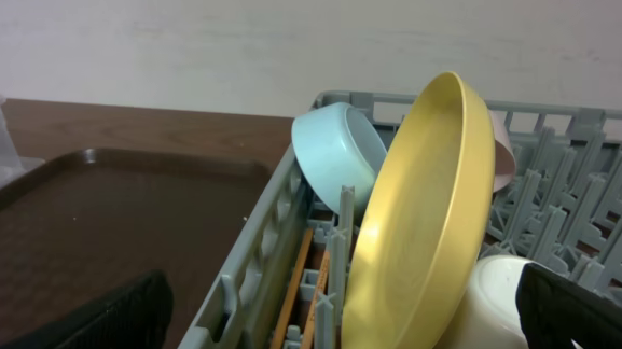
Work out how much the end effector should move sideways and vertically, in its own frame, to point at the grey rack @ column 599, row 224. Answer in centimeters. 28.0 to the right, 13.7 down
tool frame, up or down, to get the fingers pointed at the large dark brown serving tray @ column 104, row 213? down
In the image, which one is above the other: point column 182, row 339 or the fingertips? the fingertips
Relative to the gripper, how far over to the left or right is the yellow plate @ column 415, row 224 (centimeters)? 5.5 to the right
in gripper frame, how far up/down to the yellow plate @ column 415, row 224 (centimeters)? 6.9 down
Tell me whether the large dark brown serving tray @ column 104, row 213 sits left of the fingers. yes
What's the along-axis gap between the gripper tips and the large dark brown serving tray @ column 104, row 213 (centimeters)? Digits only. 25.1
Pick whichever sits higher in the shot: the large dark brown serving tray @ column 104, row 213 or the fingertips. the large dark brown serving tray @ column 104, row 213
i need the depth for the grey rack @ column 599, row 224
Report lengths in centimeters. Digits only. 37.1
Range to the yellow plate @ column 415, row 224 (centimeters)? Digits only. 25.0
